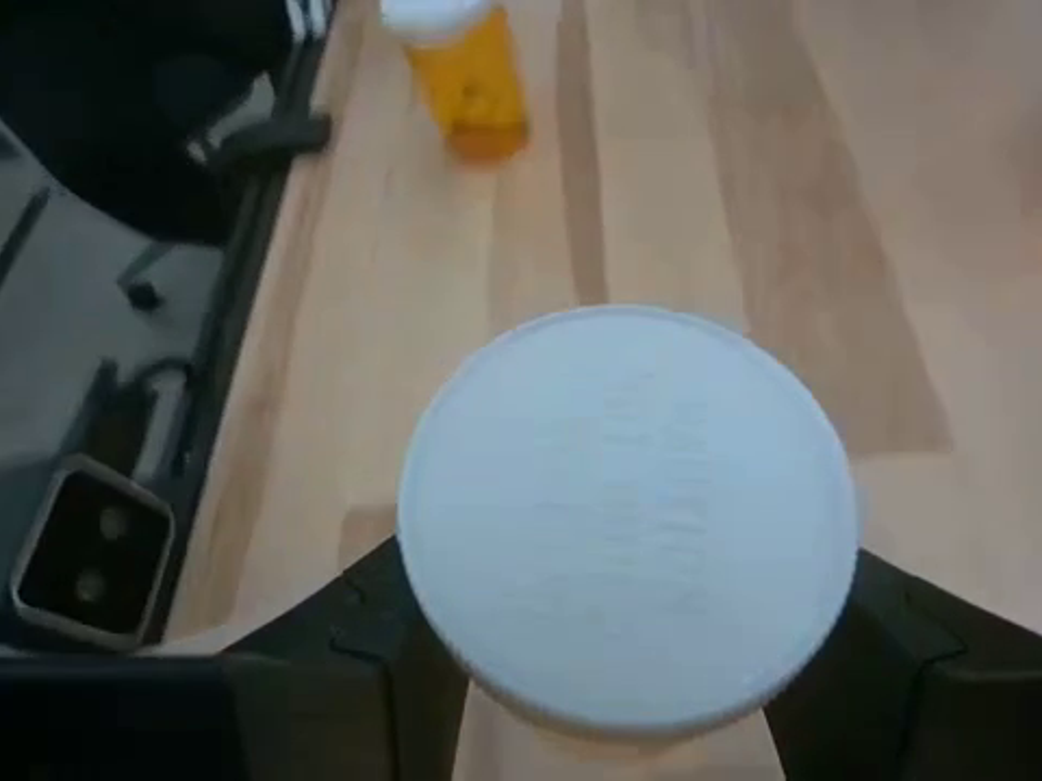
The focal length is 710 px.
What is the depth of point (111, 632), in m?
0.193
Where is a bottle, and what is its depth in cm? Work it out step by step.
Position in the image: (454, 33)
Edge pixels: (421, 91), (514, 42)
Size in pixels = √((514 - 421)² + (91 - 42)²) = 105 px
Physical size ≈ 4.0 cm
Distance = focal length · physical size / size in pixels = 710 · 4.0 / 105 = 27.0 cm
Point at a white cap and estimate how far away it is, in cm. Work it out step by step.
Position in the image: (628, 497)
Edge pixels: (402, 475), (854, 565)
Size in pixels = √((854 - 402)² + (565 - 475)²) = 461 px
Physical size ≈ 4.1 cm
Distance = focal length · physical size / size in pixels = 710 · 4.1 / 461 = 6.3 cm
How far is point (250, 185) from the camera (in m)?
0.328
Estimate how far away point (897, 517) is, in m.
0.183
